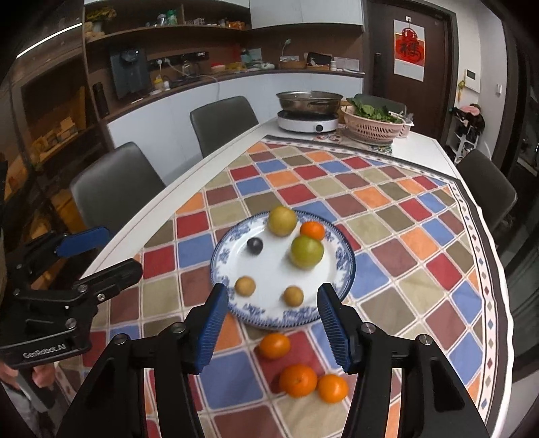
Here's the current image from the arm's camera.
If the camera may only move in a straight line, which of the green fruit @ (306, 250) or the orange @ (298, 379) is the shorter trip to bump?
the orange
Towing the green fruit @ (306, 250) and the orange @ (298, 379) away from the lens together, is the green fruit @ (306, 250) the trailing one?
no
